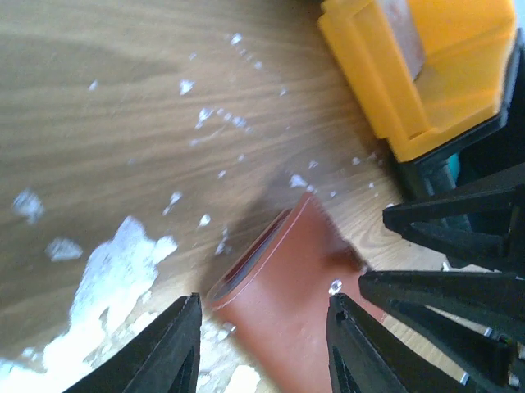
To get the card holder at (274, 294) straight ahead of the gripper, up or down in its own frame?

down

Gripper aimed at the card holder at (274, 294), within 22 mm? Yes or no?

no

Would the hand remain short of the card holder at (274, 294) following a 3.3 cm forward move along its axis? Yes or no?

yes

